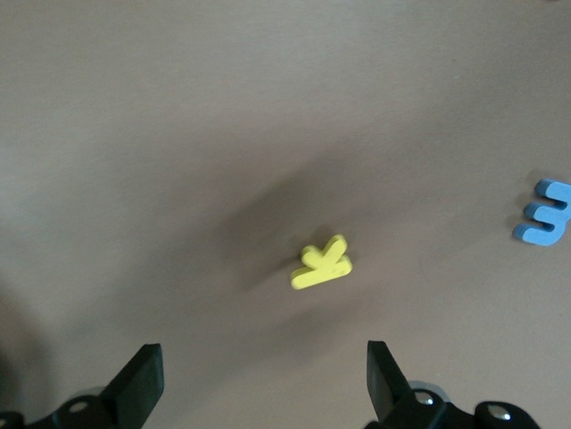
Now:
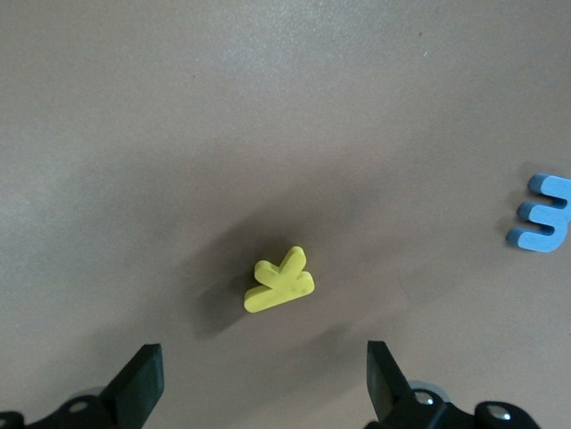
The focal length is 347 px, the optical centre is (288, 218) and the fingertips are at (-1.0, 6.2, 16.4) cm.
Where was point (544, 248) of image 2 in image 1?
[545, 242]
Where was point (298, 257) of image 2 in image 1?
[340, 244]
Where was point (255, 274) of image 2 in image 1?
[303, 257]
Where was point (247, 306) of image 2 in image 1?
[294, 283]
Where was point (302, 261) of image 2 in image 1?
[343, 247]
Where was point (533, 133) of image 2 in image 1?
[542, 145]
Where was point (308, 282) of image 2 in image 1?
[346, 265]
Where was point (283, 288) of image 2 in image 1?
[325, 269]
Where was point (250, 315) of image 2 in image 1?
[295, 290]
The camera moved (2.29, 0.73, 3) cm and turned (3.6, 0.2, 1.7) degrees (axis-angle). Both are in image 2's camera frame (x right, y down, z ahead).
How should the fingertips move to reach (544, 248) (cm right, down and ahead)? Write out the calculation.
Match in image 1: (545, 242)
Lens distortion: small
Corrected for the turn = (545, 242) rotated by (-3.6, -0.2, -1.7) degrees = (545, 256)
Parallax in y = 256 - 248 = 8 px, too small to triangulate
Depth by eye ≈ 16.7 cm
Right of the camera ≈ 12.5 cm
Down from the camera ≈ 1.4 cm
From the fingertips = (right, down, depth) - fingertips = (12.5, 1.4, 16.7) - (-1.0, 6.2, 16.4) = (13.5, -4.8, 0.3) cm
Would closing now pinch that exact spot? no
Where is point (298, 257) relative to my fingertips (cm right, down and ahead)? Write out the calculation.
Match in image 1: (340, 244)
Lens distortion: small
Corrected for the turn = (340, 244) rotated by (-3.6, -0.2, -1.7) degrees = (340, 264)
Parallax in x = 340 - 298 = 42 px
Pixels from centre = 340 - 288 = 52 px
Depth = (focal length × move right - pixels from centre × move ahead) / parallax = (347 × 2.29 - 52 × 3) / 42 = (794.63 - 156) / 42 = 638.63 / 42 = 15.2 cm
Right of the camera = (x - centre x) × depth / focal length = (298 - 288) × 15.2 / 347 = 0.4 cm
Down from the camera = (y - centre y) × depth / focal length = (257 - 218) × 15.2 / 347 = 1.7 cm
From the fingertips = (right, down, depth) - fingertips = (0.4, 1.7, 15.2) - (-1.0, 6.2, 16.4) = (1.4, -4.5, -1.2) cm
Would closing now pinch that exact spot? no
